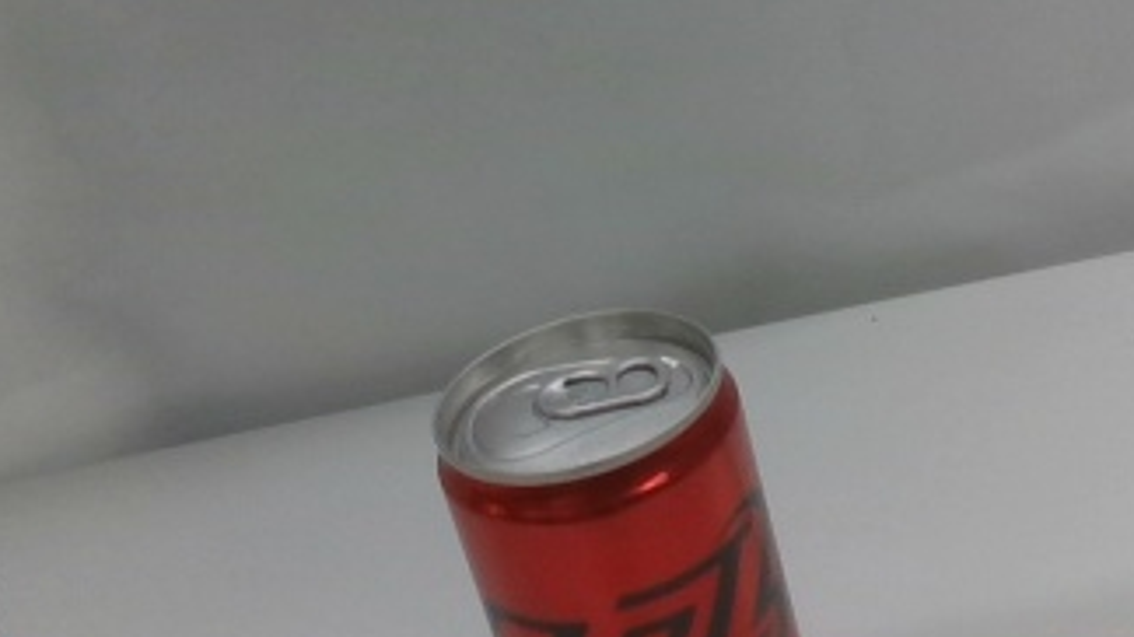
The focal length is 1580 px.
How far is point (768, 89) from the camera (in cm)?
59.4
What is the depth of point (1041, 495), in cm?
46.9
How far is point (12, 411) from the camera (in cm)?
64.0
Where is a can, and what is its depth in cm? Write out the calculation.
Position in the image: (593, 449)
Edge pixels: (492, 626), (774, 555)
Apparent size = √((774 − 492)² + (626 − 555)²) = 291 px
Real size ≈ 5.1 cm
Depth = focal length × real size / apparent size = 1580 × 5.1 / 291 = 27.7 cm
